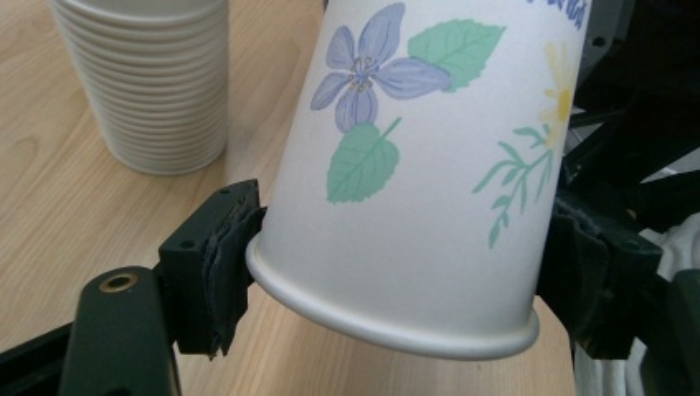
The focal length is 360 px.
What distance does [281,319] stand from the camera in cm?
18.7

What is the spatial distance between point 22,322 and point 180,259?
15.4cm

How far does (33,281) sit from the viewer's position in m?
0.167

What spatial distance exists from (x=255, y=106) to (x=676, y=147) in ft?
1.479

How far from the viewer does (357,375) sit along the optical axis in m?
0.182

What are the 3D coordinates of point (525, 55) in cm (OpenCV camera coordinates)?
(2.8, -2.3, 5.7)

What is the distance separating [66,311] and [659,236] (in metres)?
0.422

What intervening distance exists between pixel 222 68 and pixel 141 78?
1.58 inches

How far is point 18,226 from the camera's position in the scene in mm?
178

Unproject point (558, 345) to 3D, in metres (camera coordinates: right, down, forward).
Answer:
(0.131, 0.093, 0.223)

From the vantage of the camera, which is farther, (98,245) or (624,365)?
(624,365)

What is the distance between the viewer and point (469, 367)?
20.0cm

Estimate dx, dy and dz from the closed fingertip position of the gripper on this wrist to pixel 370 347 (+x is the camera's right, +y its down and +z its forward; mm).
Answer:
(1, 78, 80)

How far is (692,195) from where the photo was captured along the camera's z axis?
1.131ft

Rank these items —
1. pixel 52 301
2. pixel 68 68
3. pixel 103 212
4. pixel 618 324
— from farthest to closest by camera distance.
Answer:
pixel 68 68
pixel 103 212
pixel 52 301
pixel 618 324

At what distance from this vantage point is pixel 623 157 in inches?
16.40

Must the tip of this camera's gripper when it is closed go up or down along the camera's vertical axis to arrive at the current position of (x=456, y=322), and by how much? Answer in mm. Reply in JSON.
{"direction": "down", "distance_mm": 18}

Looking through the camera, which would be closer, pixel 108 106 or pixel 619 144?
pixel 108 106

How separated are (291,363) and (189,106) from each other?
5.46 inches

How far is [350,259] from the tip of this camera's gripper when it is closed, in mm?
53

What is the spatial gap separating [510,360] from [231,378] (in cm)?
15.6

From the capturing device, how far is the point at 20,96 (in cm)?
21.8

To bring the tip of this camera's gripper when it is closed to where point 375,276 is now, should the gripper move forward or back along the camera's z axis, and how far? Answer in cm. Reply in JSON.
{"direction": "back", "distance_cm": 5.3}

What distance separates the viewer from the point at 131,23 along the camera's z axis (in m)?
0.137

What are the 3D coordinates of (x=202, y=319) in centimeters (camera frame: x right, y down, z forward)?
(-2.7, 2.2, 6.5)

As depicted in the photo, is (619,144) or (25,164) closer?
(25,164)

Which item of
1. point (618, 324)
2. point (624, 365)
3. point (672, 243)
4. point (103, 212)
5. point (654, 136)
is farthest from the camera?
point (654, 136)
